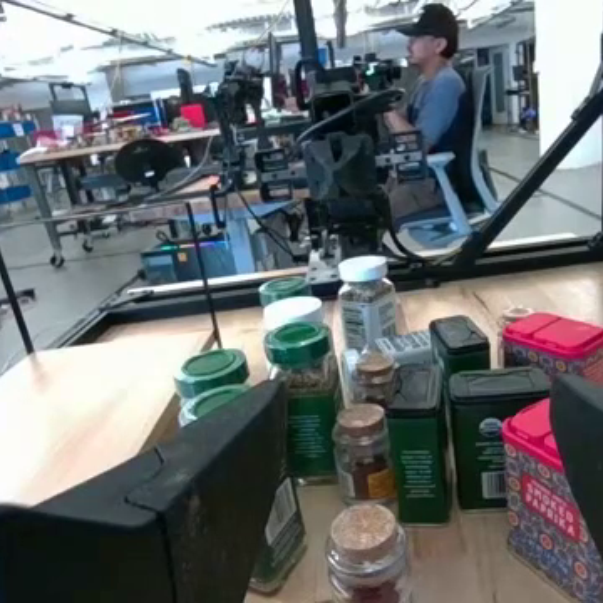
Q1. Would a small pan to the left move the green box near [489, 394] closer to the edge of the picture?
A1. yes

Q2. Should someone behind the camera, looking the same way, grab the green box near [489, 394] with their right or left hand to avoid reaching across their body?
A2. right

